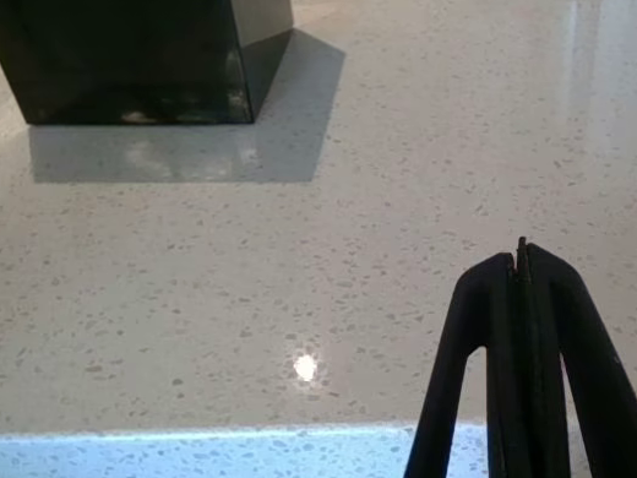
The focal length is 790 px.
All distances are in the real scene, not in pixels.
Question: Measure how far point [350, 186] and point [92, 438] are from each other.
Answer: Approx. 6.2 inches

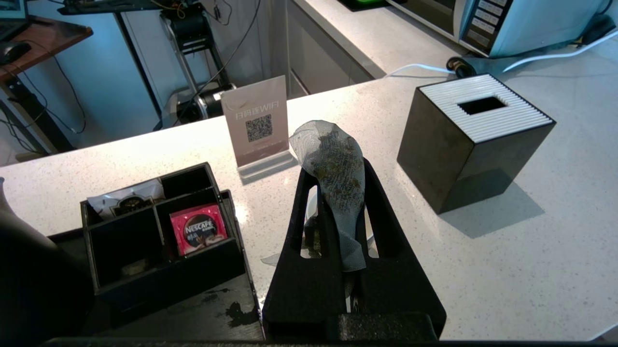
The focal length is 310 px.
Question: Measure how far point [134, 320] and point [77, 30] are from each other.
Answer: Approx. 43.4 inches

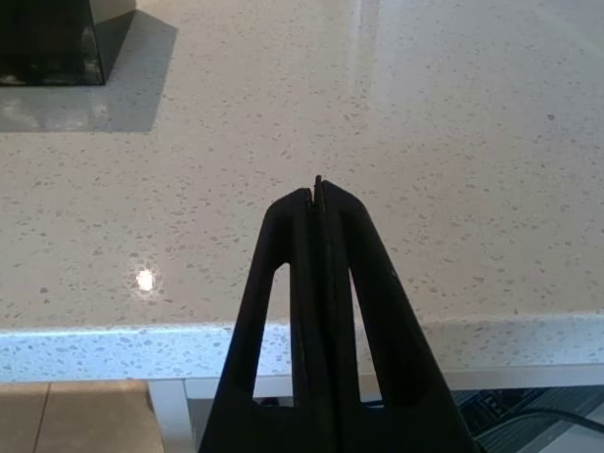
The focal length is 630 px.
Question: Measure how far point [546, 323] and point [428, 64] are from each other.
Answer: Approx. 8.2 inches

